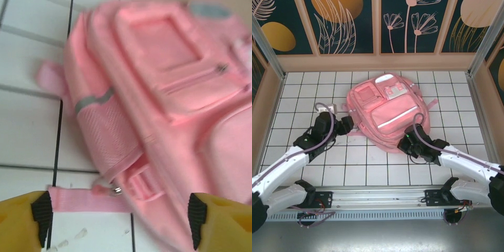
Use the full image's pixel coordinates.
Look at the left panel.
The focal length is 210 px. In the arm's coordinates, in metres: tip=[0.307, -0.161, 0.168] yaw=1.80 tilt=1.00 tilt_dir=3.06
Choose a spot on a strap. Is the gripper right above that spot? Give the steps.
Strap: at (88, 199)
Spot straight below the gripper: (54, 219)
Offset right in the picture ≈ 0.036 m
Offset up in the picture ≈ 0.023 m
Picture right, in the arm's axes = (cos(yaw), sin(yaw)) = (cos(1.80), sin(1.80)) = (-0.227, 0.974)
Picture up, in the arm's axes = (-sin(yaw), cos(yaw)) = (-0.974, -0.227)
Move = offset right × picture right + offset up × picture up = 0.036 × (-0.227, 0.974) + 0.023 × (-0.974, -0.227) = (-0.031, 0.030) m
Goal = tip + move = (0.307, -0.161) + (-0.031, 0.030) = (0.276, -0.131) m
Distance to move = √((-0.031)² + 0.030²) = 0.043 m
Lined up (within 0.02 m)? 0.043 ≥ 0.02, so no
